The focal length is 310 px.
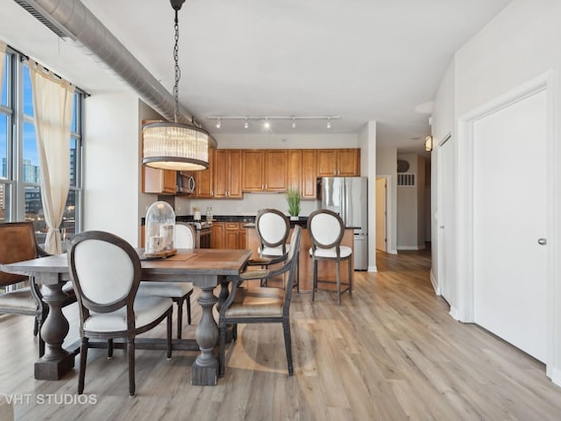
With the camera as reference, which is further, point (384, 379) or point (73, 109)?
point (73, 109)

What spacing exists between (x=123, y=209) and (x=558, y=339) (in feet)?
15.7

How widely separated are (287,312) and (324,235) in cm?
181

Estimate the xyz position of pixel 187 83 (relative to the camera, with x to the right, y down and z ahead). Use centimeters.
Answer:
(-124, -169, 404)

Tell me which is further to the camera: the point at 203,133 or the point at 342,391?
the point at 203,133

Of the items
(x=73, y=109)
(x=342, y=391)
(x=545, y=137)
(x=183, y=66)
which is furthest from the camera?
(x=73, y=109)

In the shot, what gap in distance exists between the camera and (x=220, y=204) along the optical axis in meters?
6.90

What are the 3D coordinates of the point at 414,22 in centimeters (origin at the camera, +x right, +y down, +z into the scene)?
(119, -168, 277)

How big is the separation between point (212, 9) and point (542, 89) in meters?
2.61

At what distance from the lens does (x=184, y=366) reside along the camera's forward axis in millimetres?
2182

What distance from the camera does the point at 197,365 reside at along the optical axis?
1.96 metres

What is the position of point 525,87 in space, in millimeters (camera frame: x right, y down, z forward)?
(1836, -923, 2350)

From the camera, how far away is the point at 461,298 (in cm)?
316

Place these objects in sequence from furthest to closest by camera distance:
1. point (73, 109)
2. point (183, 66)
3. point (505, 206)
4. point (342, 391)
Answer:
point (73, 109)
point (183, 66)
point (505, 206)
point (342, 391)

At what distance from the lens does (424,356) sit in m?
2.39

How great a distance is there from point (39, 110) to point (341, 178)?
4601 mm

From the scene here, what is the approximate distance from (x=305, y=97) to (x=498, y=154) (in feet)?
8.72

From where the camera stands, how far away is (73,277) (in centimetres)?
175

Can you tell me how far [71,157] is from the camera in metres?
4.24

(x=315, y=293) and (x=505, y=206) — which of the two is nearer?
(x=505, y=206)

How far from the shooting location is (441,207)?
397cm

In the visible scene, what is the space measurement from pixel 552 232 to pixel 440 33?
6.66 feet

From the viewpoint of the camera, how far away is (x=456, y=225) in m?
3.22
